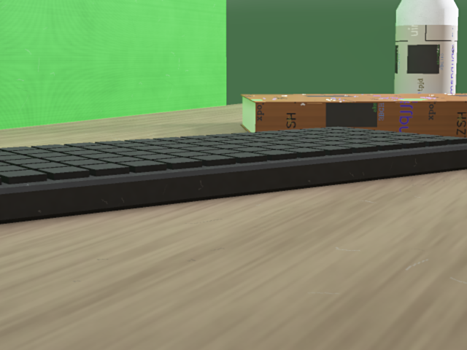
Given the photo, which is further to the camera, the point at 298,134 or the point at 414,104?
the point at 414,104

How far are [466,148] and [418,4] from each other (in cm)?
40.1

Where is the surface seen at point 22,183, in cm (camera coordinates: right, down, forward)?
(-8.3, 0.3, 33.8)

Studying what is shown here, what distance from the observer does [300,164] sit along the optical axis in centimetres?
41.3

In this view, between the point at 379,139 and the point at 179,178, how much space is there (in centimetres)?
16.3

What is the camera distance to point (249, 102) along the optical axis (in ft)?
2.47

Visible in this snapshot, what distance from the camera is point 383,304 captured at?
0.22 metres

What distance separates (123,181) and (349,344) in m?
0.18

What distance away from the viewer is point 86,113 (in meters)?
1.01

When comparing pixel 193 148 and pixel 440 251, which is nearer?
pixel 440 251

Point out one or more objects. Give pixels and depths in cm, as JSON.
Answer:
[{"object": "keyboard", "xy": [209, 168], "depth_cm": 38.6}]

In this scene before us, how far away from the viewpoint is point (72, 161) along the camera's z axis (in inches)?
15.21

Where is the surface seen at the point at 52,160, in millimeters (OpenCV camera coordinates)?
(-83, -7, 392)

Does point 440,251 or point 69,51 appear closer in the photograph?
point 440,251

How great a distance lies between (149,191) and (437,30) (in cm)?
56.4

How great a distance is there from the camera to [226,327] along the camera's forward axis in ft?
0.66

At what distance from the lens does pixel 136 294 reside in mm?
228

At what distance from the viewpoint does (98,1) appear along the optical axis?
1.02m
